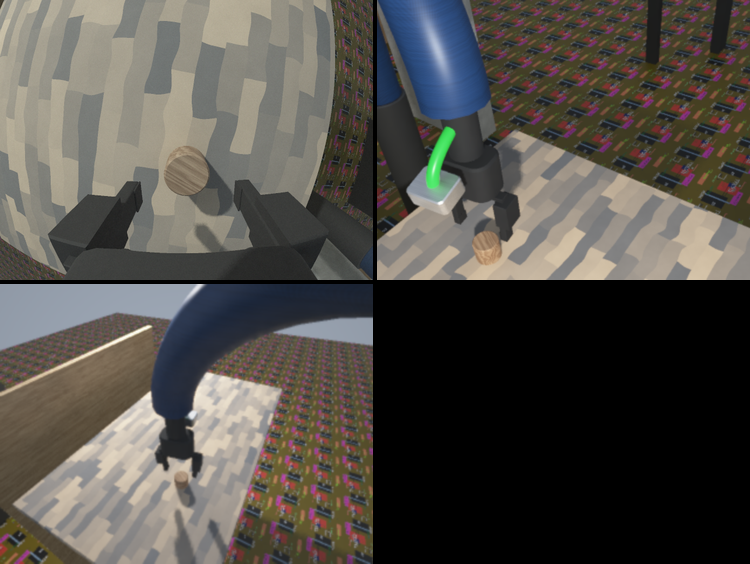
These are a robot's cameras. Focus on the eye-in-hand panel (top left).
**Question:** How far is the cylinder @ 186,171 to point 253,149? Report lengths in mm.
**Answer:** About 75 millimeters, straight-line.

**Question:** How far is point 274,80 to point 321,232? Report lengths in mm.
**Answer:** About 152 millimeters, straight-line.

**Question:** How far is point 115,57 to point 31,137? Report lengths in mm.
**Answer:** About 141 millimeters, straight-line.

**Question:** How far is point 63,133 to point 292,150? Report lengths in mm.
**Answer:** About 248 millimeters, straight-line.

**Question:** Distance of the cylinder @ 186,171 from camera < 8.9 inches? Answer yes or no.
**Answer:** Yes.

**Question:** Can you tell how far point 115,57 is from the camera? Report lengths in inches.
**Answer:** About 6.1 inches from the camera.

